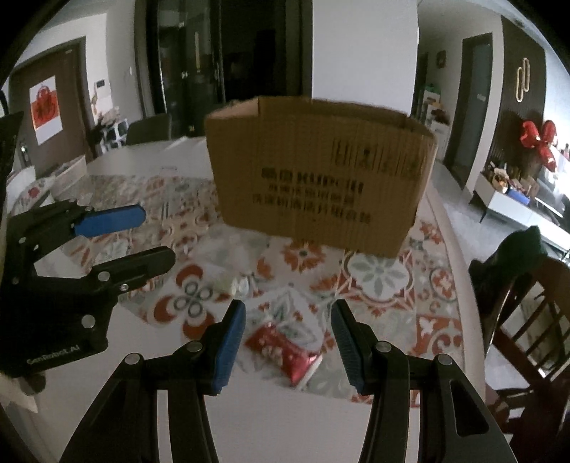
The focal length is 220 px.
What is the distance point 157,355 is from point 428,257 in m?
0.33

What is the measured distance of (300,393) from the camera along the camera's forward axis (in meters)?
0.15

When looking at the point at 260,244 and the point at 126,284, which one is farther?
the point at 260,244

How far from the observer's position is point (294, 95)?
123.1 cm

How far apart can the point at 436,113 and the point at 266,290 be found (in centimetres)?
380.5

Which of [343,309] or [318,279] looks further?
[318,279]

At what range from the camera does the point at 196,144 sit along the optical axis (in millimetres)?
612

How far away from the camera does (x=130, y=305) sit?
0.20 metres

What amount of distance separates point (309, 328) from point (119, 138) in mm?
2396

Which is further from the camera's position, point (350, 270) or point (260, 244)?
point (260, 244)

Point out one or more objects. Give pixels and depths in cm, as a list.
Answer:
- red snack packet (283, 349): 15.7 cm

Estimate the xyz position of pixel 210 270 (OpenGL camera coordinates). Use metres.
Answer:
(-0.090, -0.029, -0.239)

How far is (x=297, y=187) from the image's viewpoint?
21.8 cm

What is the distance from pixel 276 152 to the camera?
0.20 metres

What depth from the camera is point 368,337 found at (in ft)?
0.28

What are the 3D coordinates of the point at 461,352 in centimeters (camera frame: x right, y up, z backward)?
(17.7, -11.0, -15.1)

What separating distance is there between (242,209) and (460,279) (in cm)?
29.5

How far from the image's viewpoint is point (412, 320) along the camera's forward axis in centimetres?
18.8
